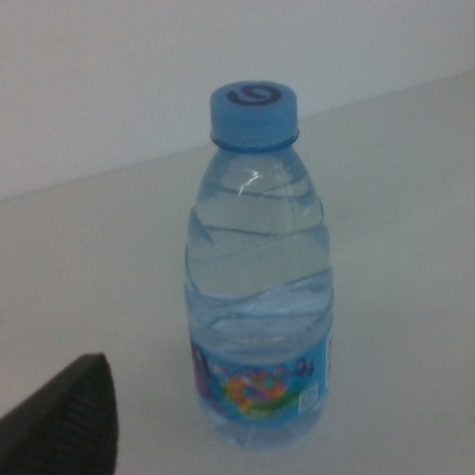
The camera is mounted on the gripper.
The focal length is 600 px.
Tell me how far the end effector's fingertips are from the bottle. Answer in metres. -> about 0.111 meters
